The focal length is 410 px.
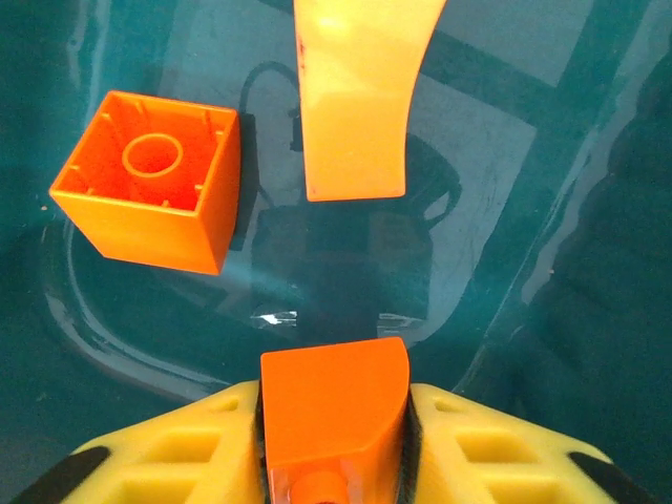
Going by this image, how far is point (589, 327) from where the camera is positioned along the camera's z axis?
0.330 feet

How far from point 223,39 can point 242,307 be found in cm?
7.3

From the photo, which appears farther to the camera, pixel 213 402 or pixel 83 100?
pixel 83 100

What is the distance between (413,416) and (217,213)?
0.202 feet

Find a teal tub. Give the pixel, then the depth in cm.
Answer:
[525,158], 10.9 cm

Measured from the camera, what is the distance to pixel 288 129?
11.0 centimetres

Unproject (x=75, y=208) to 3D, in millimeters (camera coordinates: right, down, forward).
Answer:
(-55, -10, 87)

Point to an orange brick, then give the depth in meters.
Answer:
(147, 179), 0.090 meters

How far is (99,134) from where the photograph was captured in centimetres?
9.3

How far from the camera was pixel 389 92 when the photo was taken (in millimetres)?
75

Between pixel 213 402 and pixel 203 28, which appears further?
pixel 203 28

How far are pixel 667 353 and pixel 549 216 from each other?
44 mm

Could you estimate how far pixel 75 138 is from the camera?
11.0 centimetres

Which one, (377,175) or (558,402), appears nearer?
(377,175)

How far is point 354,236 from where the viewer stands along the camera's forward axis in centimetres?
11.7

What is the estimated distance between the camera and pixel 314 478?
71 mm

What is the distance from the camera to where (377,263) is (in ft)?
0.39

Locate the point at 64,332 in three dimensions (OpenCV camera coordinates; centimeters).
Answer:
(-7.9, 2.4, 12.1)
